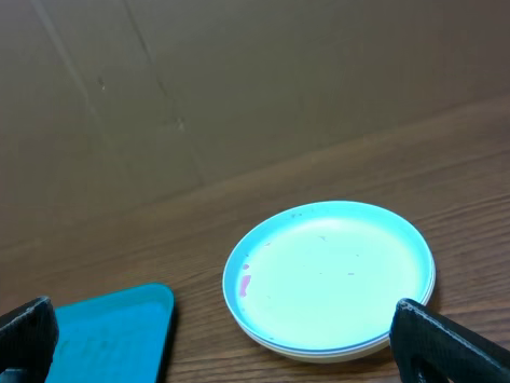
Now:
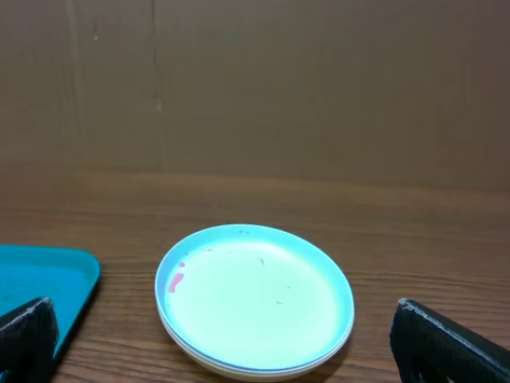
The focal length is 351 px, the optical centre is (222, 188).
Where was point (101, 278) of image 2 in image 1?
[177, 303]
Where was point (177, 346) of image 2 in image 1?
[262, 347]
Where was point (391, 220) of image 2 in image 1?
[452, 149]
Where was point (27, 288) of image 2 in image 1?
[117, 332]
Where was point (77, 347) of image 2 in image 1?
[173, 373]
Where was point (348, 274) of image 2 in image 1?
[419, 221]
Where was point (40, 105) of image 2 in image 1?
[81, 166]
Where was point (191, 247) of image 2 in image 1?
[249, 247]
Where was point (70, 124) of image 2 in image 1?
[111, 173]
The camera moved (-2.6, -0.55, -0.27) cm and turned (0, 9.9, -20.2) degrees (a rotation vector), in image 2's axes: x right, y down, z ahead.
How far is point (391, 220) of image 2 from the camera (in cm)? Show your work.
In image 1: (452, 149)
Lens distortion: small
Without the rotation = (452, 149) rotated by (0, -9.9, 20.2) degrees = (374, 217)
Parallax in x = 374 − 391 = -17 px
Pixels from centre = 374 − 222 = 152 px
Depth = (focal length × move right − pixels from centre × move ahead) / parallax = (351 × (-2.6) − 152 × (-0.27)) / (-17) = (-912.6 − (-41.04)) / (-17) = -871.56 / (-17) = 51.3 cm
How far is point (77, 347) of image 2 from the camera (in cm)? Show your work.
In image 1: (173, 373)
Lens distortion: small
Without the rotation = (173, 373) rotated by (0, -9.9, 20.2) degrees = (44, 343)
Parallax in x = 44 − 77 = -33 px
Pixels from centre = 44 − 222 = -178 px
Depth = (focal length × move right − pixels from centre × move ahead) / parallax = (351 × (-2.6) − (-178) × (-0.27)) / (-33) = (-912.6 − 48.06) / (-33) = -960.66 / (-33) = 29.1 cm
